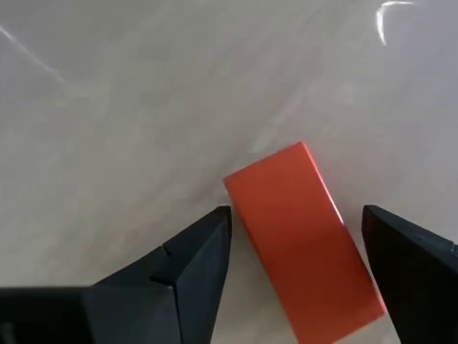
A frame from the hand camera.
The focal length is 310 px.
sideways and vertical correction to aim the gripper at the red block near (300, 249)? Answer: Left: 0.1 inches / down: 0.0 inches
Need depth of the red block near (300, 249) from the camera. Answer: Approximately 3.7 inches
